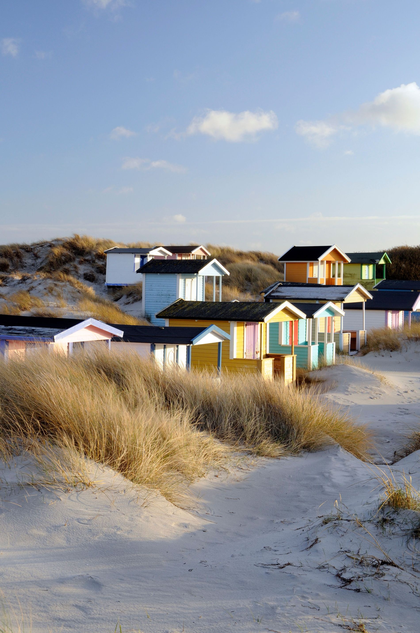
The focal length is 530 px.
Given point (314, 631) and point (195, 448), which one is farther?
point (195, 448)

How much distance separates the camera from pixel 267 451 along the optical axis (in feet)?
25.6

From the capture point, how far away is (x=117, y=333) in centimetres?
1206

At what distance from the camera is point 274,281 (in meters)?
47.3

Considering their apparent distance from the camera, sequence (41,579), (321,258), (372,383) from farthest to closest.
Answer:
(321,258), (372,383), (41,579)

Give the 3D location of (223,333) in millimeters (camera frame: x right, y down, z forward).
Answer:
(364, 458, 14312)

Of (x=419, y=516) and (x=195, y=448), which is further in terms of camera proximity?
(x=195, y=448)

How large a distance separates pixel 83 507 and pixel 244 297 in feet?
120

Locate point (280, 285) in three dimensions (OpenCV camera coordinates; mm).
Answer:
(3701, -1640, 27438)

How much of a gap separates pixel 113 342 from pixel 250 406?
183 inches

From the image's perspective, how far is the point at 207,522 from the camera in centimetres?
514

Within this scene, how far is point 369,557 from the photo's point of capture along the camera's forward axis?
3986 mm

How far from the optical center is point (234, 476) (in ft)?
22.2

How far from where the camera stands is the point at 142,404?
754 centimetres

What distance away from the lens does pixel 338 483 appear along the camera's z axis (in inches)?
260

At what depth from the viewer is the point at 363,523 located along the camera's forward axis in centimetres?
458

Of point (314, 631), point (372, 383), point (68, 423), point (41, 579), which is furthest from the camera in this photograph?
point (372, 383)

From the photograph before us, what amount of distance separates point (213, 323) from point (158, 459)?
11369 millimetres

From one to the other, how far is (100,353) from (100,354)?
0.06m

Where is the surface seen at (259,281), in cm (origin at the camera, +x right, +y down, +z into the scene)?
(452, -320, 4788)

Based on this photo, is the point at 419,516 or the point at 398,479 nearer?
the point at 419,516

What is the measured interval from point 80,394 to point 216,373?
546 cm

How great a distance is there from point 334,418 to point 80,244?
46.7 meters
